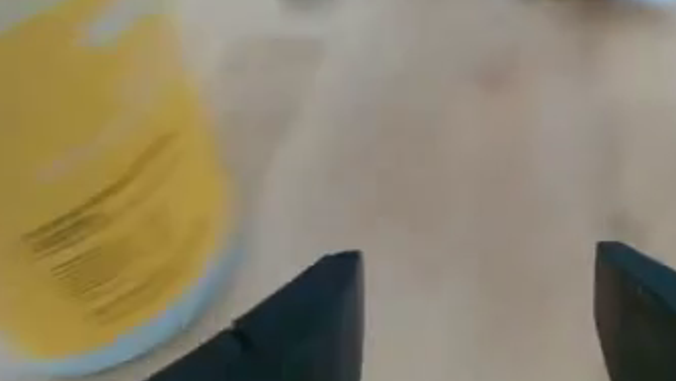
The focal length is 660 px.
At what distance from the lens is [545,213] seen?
25.0cm

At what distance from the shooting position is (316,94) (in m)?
0.31

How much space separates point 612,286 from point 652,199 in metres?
0.17

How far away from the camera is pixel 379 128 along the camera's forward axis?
0.960 feet

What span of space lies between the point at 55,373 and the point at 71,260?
0.06 m

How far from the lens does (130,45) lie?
0.554 ft

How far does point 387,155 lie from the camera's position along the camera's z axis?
0.28m

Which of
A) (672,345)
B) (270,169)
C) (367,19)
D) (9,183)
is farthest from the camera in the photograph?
(367,19)

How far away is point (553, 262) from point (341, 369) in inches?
6.50

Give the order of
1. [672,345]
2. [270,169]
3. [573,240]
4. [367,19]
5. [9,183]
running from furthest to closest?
[367,19], [270,169], [573,240], [9,183], [672,345]

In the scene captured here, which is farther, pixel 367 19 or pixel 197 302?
pixel 367 19

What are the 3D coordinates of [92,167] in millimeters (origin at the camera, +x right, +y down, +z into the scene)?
(-62, -6, 175)

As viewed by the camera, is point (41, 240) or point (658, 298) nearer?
point (658, 298)

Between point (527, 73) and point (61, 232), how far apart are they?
214 mm

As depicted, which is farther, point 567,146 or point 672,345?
point 567,146

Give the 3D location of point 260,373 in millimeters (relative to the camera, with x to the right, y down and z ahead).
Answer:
(-7, 18, 67)

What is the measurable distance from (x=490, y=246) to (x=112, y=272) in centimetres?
12.9

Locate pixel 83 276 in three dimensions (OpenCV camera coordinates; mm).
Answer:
(-71, 24, 197)

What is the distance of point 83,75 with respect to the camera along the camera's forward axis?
159mm

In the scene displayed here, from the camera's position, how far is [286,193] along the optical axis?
27.7 centimetres

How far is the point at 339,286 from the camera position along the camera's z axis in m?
0.09

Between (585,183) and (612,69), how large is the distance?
0.07 metres

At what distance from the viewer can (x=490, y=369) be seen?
212 millimetres
